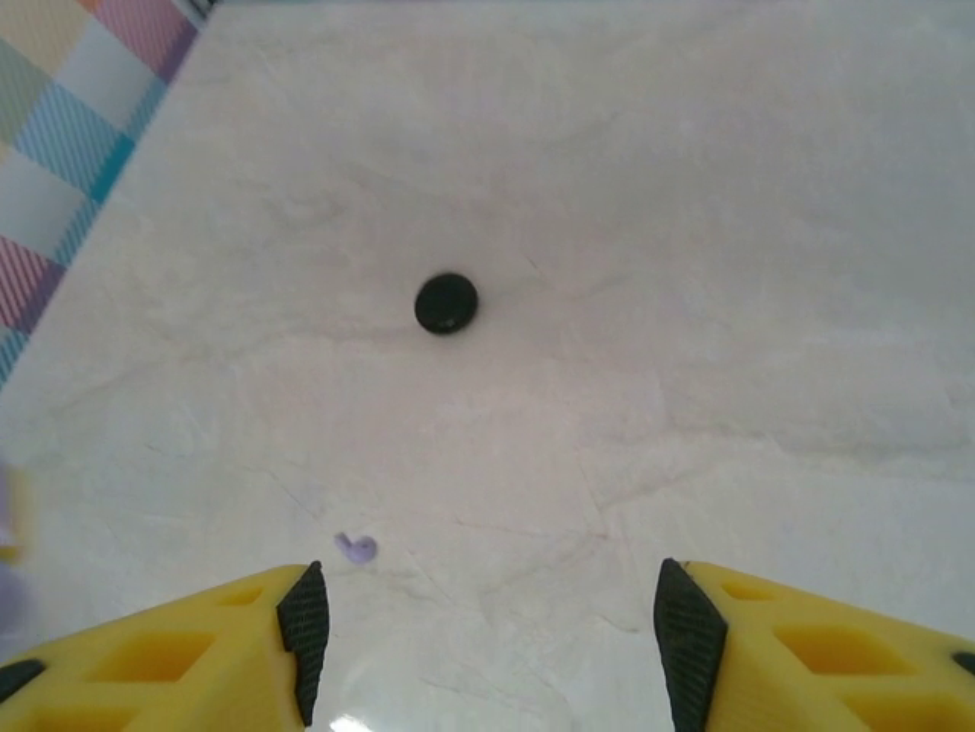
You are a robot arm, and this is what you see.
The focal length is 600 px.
Question: In the picture, does the path from the black disc to the loose earbud go down or up?
Answer: Down

Question: jaws left of the loose earbud?
Answer: No

Question: Do the jaws appear to the right of the black disc?
Answer: Yes

Question: Does a forward move of 150 mm take the gripper's fingertips past the loose earbud?
Answer: No

